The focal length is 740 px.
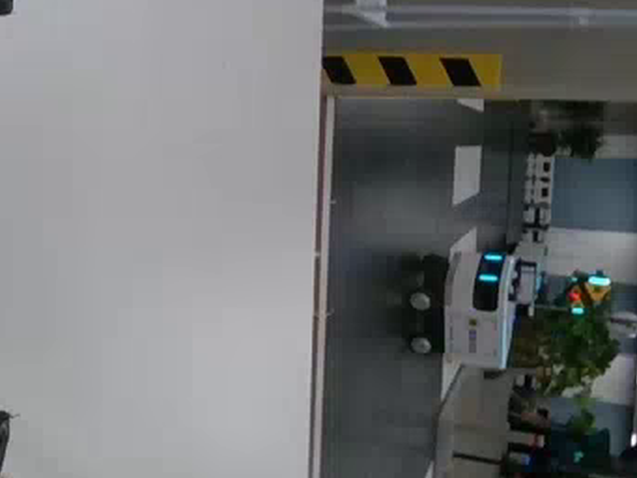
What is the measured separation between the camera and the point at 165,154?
1.296ft

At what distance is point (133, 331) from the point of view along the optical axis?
0.380 meters

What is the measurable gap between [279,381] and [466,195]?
700.1 cm

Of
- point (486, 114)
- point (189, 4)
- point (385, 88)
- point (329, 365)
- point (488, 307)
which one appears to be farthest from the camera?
point (486, 114)

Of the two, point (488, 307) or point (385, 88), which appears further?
point (488, 307)

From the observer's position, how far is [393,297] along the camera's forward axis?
471.5cm

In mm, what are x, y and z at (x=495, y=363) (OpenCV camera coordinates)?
(1217, 850, 5083)

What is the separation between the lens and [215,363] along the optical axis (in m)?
0.477

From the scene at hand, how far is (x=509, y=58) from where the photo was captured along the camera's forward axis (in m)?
2.078

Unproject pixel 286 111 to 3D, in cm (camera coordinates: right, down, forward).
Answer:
(-2.4, -9.7, 55.4)

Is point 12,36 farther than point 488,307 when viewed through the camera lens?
No

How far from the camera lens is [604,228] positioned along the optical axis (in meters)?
10.671

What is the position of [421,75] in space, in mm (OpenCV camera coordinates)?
(305, -488, 2171)

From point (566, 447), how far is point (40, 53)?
919.2 cm

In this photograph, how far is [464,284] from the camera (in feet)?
16.116

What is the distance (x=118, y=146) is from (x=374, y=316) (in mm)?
3957

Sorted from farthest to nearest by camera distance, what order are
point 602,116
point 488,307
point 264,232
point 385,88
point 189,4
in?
1. point 602,116
2. point 488,307
3. point 385,88
4. point 264,232
5. point 189,4

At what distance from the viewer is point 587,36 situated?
1995mm

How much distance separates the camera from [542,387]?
9166mm

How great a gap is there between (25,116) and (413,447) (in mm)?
5731

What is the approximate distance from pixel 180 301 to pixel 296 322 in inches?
7.98

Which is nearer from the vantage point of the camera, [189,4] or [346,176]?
[189,4]

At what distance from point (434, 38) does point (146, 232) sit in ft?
6.241
